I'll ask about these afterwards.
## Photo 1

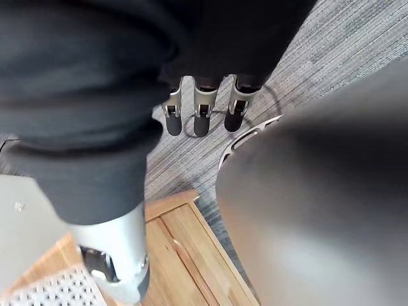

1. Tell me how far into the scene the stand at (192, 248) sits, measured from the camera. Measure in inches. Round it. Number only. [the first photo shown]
18
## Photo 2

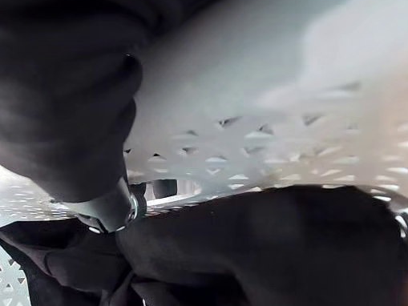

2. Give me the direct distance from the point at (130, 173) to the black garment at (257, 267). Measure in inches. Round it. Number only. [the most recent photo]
3
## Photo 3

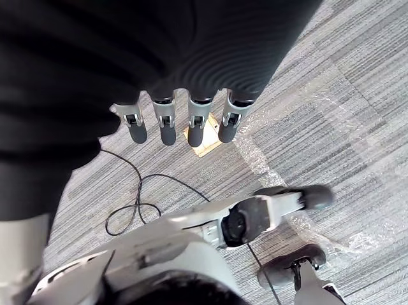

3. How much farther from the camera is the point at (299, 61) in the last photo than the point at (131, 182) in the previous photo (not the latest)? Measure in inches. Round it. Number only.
18
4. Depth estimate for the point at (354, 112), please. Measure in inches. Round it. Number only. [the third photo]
21
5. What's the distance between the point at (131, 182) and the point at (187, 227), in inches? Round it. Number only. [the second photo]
2
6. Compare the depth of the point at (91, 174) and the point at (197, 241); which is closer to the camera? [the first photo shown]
point at (91, 174)
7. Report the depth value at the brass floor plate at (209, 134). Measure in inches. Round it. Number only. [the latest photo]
25
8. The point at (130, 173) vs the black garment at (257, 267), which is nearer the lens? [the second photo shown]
point at (130, 173)
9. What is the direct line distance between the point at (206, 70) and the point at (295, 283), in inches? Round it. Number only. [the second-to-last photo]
5
